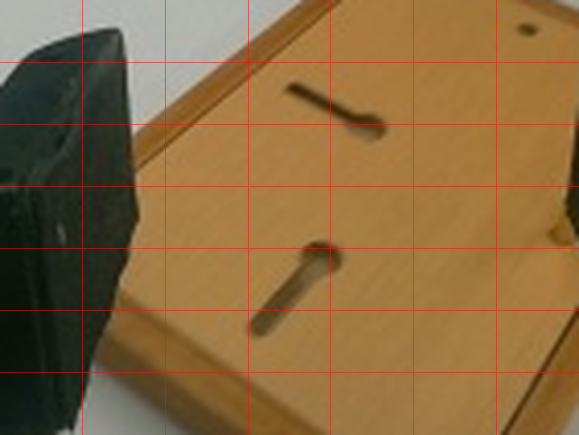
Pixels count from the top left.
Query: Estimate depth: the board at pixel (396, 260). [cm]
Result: 21.4 centimetres
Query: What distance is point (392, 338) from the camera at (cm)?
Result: 20.0 centimetres
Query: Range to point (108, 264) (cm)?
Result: 9.4 centimetres
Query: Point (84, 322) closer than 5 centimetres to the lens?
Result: No
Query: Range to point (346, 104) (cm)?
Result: 24.7 centimetres
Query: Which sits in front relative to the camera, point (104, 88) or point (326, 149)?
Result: Point (104, 88)
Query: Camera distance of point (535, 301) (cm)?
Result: 20.9 centimetres
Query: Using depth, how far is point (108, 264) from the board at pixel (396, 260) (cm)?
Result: 12.7 centimetres
